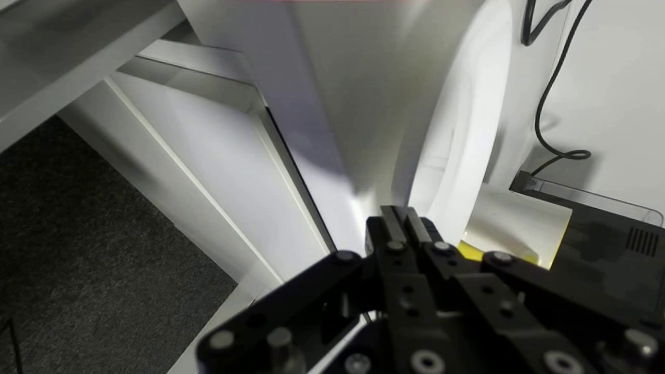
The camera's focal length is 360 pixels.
Query: Give the 3D distance separating the surface at (x=348, y=171) and the surface at (x=539, y=270).
(A) 0.09 metres
(B) 0.06 metres
Result: (A)
Query: In this picture, how far from the camera is the surface at (x=225, y=220)?
(A) 2.01 metres
(B) 0.97 metres
(C) 0.47 metres
Result: (C)
Query: I need to know which is nearer the camera, the surface at (x=348, y=171) or the surface at (x=539, y=270).
(A) the surface at (x=539, y=270)
(B) the surface at (x=348, y=171)
Result: (A)
Query: Tell me how far into the scene the surface at (x=629, y=285) sits, measured from the camera.
(A) 0.92 metres
(B) 0.30 metres
(C) 0.53 metres
Result: (C)
Query: quick q: the surface at (x=646, y=240) under 1 metre from the cam?
(A) No
(B) Yes
Result: (B)
Query: What's the depth to the surface at (x=134, y=164)?
(A) 0.28 metres
(B) 0.59 metres
Result: (B)
Query: the depth at the surface at (x=136, y=277)?
(A) 3.60 metres
(B) 1.14 metres
(C) 2.02 metres
Result: (B)
Query: Between the surface at (x=646, y=240) and the surface at (x=136, y=277), how far is it?
(A) 1.27 metres
(B) 0.37 metres
(C) 0.84 metres
(D) 0.55 metres
Result: (A)
